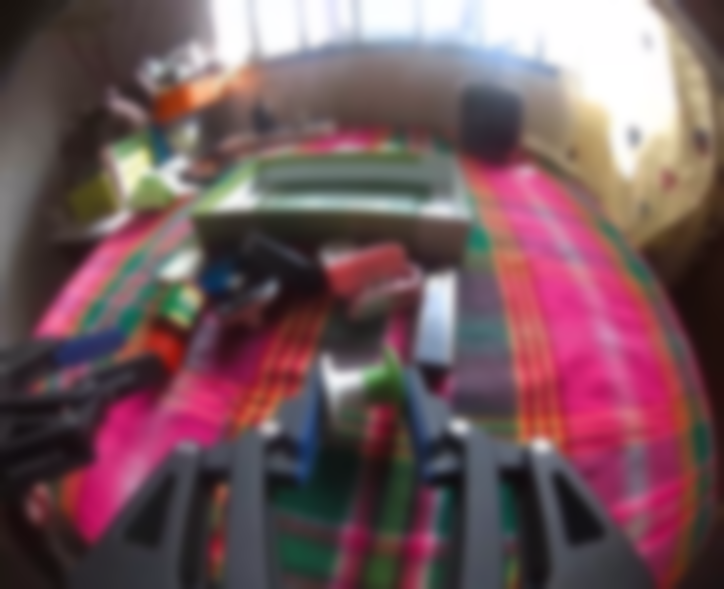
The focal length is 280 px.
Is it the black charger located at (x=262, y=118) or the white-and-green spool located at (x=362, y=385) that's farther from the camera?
The black charger is deeper.
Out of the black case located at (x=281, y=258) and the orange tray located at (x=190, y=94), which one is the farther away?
The orange tray lies farther out.
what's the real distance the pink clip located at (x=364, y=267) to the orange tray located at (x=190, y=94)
I'd say 68.2 cm.
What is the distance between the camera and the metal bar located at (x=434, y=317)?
About 15.1 cm.
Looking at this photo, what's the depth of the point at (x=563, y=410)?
About 11.3 cm.
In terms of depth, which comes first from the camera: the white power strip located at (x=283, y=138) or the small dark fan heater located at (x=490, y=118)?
Closer: the small dark fan heater
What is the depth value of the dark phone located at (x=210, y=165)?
Estimated at 38.9 cm.
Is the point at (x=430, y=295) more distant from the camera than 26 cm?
No
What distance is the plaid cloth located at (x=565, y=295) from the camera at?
Estimated at 16.7 cm.
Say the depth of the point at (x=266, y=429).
7.3 cm from the camera.
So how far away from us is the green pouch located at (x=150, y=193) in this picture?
It's 30.5 cm away.
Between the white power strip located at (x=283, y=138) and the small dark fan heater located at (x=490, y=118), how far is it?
Just about 39.1 cm.
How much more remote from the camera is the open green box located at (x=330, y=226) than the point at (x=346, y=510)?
The open green box located at (x=330, y=226) is farther by 10.3 cm.
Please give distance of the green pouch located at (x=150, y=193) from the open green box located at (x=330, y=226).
33.2 cm
